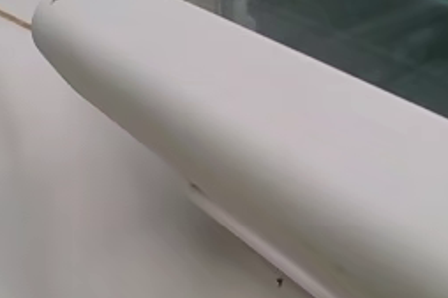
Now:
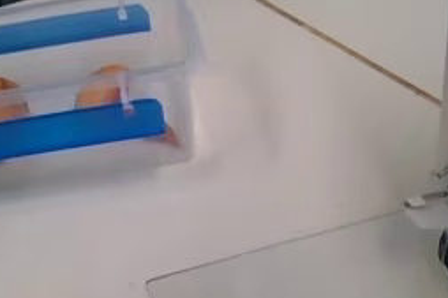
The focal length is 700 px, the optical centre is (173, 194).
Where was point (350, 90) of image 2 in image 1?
hidden
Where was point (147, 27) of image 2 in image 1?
out of view
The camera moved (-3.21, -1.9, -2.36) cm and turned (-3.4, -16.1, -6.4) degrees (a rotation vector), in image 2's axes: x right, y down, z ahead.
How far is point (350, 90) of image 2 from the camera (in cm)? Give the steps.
In image 1: hidden, so can't triangulate
Depth by eye ≈ 44.8 cm
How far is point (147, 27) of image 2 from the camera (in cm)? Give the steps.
In image 1: out of view, so can't triangulate
Depth by eye ≈ 46.8 cm
